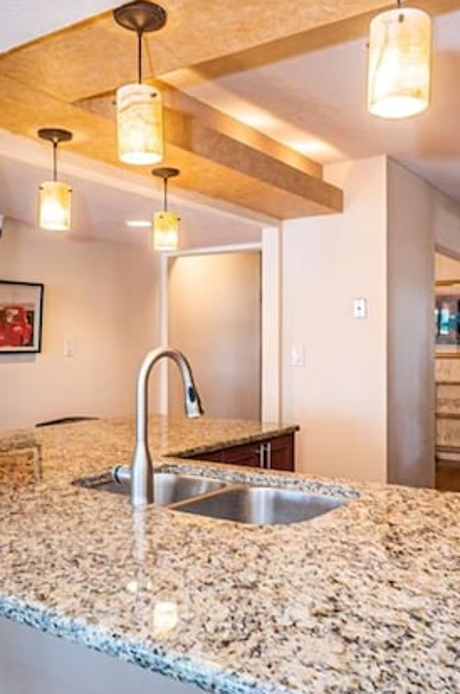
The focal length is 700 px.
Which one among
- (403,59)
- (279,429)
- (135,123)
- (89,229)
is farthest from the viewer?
(89,229)

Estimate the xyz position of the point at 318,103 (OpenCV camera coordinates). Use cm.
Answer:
(39, -107, 315)

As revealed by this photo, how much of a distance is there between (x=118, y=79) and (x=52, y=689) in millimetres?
1716

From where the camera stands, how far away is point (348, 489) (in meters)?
1.82

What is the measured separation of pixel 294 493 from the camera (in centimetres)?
192

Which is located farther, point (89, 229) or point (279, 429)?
point (89, 229)

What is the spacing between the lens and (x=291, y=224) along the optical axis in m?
4.33

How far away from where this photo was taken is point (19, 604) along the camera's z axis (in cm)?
99

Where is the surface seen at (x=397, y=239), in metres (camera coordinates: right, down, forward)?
(0.97, -0.61, 4.08)

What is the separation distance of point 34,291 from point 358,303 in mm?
2280

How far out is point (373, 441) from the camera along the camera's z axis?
395 cm

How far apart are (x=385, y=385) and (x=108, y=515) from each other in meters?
2.67

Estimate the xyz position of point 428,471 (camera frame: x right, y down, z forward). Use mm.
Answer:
(1330, 843, 4624)

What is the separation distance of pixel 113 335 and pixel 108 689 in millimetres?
4393

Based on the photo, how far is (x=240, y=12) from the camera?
1768 mm

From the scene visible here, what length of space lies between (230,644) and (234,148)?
2.58 meters

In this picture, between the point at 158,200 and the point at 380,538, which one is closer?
the point at 380,538

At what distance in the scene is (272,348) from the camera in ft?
14.3

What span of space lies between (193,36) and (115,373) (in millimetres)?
3979

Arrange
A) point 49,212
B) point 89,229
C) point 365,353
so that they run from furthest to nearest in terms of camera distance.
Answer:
point 89,229
point 365,353
point 49,212

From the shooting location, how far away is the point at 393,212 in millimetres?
4042

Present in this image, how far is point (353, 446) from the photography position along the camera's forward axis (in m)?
4.04

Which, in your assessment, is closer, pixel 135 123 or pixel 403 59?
pixel 403 59
